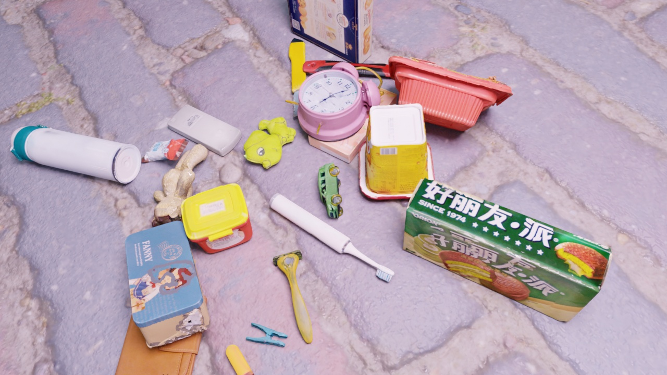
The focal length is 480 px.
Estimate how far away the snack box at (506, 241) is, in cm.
62.2
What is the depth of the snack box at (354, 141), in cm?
82.3
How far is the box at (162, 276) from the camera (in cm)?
65.1
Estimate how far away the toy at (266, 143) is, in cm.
81.1
